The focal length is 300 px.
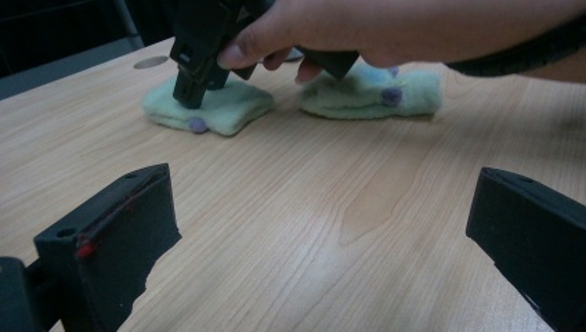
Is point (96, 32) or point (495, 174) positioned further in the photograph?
point (96, 32)

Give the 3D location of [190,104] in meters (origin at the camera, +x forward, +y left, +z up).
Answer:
(0.253, 0.087, 0.052)

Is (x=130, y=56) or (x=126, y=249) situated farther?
(x=130, y=56)

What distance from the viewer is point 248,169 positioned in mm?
211

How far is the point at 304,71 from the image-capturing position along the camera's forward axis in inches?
9.06

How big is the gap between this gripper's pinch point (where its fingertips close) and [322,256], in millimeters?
52

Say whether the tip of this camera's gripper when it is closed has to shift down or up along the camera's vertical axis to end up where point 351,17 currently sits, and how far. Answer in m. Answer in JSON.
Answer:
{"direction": "up", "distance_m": 0.091}

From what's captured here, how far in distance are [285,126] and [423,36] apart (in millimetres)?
122

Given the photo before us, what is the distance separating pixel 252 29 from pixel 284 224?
0.411 feet

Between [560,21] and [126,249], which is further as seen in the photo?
[560,21]

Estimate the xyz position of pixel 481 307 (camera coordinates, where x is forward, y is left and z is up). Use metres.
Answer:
(0.122, -0.077, -0.058)

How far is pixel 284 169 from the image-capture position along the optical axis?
0.206 metres

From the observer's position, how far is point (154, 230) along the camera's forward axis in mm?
79

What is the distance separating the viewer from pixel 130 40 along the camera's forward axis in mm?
1542

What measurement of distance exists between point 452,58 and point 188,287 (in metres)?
0.190

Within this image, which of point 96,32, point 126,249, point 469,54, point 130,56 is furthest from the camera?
point 96,32

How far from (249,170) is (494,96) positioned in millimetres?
214

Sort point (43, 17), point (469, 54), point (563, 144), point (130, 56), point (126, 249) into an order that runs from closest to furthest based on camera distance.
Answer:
point (126, 249) < point (469, 54) < point (563, 144) < point (130, 56) < point (43, 17)

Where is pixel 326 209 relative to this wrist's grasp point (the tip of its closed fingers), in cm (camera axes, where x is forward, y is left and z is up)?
(6.0, -1.0, -1.7)

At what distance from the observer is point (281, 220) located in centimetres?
17.1

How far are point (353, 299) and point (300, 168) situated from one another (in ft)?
0.315

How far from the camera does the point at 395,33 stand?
0.552ft

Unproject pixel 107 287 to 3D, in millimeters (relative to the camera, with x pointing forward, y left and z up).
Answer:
(61, 38, -25)

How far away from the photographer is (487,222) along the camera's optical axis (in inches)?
3.24

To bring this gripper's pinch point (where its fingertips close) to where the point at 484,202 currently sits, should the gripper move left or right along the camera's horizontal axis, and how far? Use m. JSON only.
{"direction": "right", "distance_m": 0.043}

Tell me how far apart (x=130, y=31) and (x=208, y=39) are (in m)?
1.723

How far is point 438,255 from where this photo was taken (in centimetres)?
14.3
